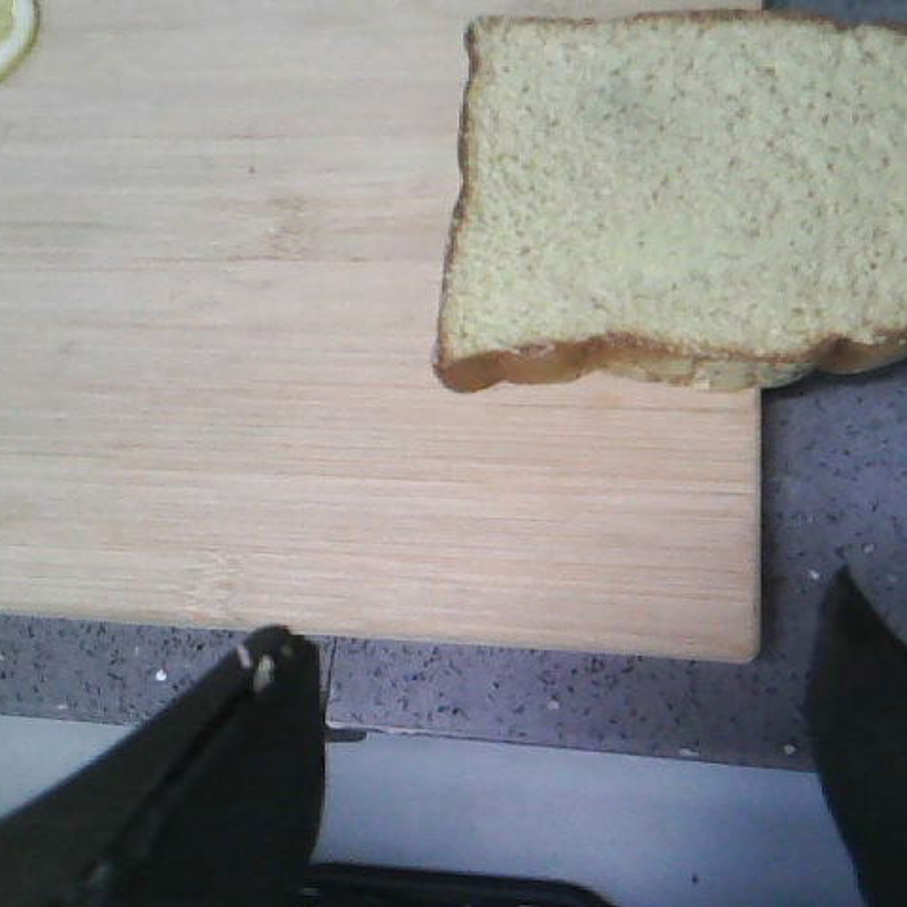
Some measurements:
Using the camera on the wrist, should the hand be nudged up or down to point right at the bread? up
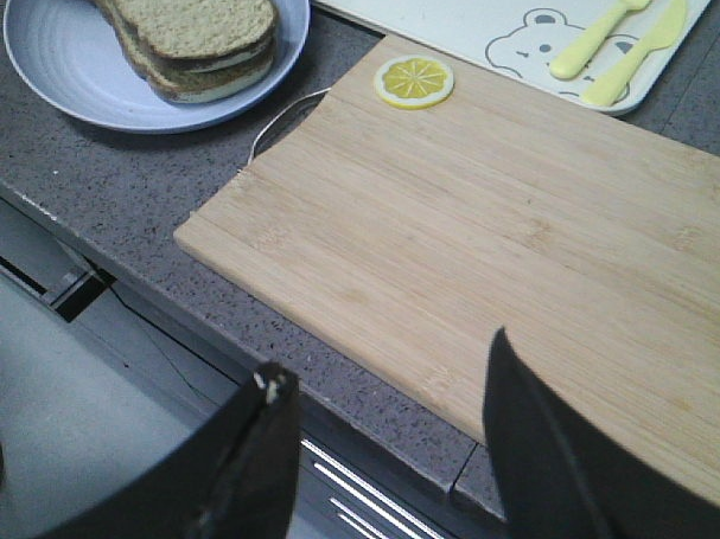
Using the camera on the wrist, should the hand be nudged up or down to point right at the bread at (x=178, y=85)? up
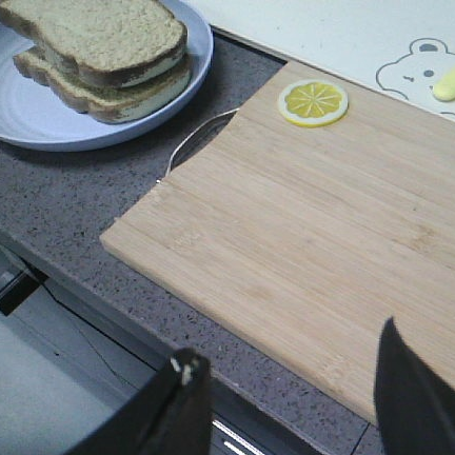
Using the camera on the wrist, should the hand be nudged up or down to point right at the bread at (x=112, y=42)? up
